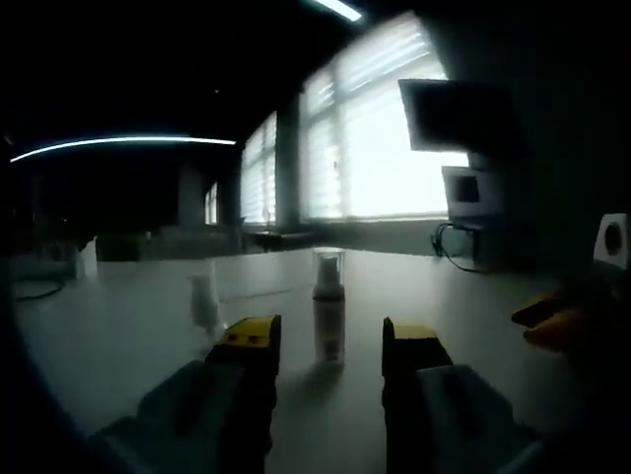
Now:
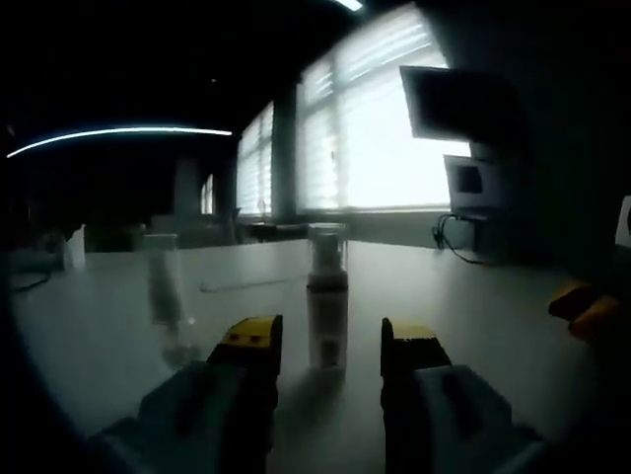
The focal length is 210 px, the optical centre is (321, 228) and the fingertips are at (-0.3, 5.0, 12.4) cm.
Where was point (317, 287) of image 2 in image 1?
[321, 298]
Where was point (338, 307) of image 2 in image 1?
[338, 313]
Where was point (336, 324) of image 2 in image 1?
[336, 327]
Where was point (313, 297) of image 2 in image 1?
[318, 306]
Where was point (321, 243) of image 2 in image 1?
[326, 265]
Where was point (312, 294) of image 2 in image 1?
[317, 303]
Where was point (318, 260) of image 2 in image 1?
[322, 277]
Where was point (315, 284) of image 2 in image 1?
[319, 296]
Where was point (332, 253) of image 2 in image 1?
[333, 272]
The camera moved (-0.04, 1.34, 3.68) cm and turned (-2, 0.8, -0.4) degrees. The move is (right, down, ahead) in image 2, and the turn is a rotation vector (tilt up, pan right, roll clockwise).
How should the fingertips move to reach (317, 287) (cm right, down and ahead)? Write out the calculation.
Same point in image 1: (321, 298)
Lens distortion: small
Corrected for the turn = (321, 298) rotated by (2, -0.8, 0.4) degrees = (318, 290)
Shift in y = 290 − 287 = 3 px, too small to triangulate
Estimated depth ≈ 13.4 cm
Right of the camera = (x − centre x) × depth ÷ focal length = (317 − 321) × 13.4 ÷ 210 = -0.3 cm
Down from the camera = (y − centre y) × depth ÷ focal length = (287 − 228) × 13.4 ÷ 210 = 3.8 cm
From the fingertips = (right, down, depth) − fingertips = (-0.3, 3.8, 13.4) − (-0.3, 5.0, 12.4) = (0.0, -1.2, 1.0) cm
If I closed now, would that point be between the fingertips? maybe
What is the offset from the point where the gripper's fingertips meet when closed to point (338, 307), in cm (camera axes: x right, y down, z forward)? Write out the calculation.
Same point in image 1: (338, 313)
Lens distortion: small
Corrected for the turn = (338, 313) rotated by (2, -0.8, 0.4) degrees = (334, 305)
Shift in x = 334 − 338 = -4 px, too small to triangulate
Estimated depth ≈ 13.4 cm
Right of the camera ≈ 1.2 cm
Down from the camera ≈ 5.3 cm
From the fingertips = (right, down, depth) − fingertips = (1.2, 5.3, 13.4) − (-0.3, 5.0, 12.4) = (1.5, 0.3, 1.0) cm
If I closed now, would that point be between the fingertips? maybe
